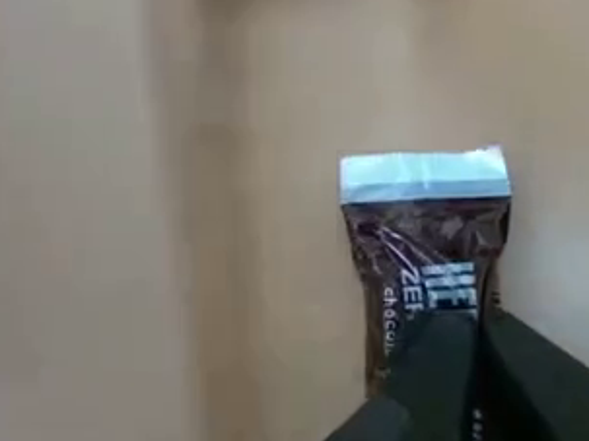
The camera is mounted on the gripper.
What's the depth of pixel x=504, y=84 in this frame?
12.1 cm.
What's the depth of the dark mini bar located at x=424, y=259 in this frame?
11.1 cm.
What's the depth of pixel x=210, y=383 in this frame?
12.3 cm.
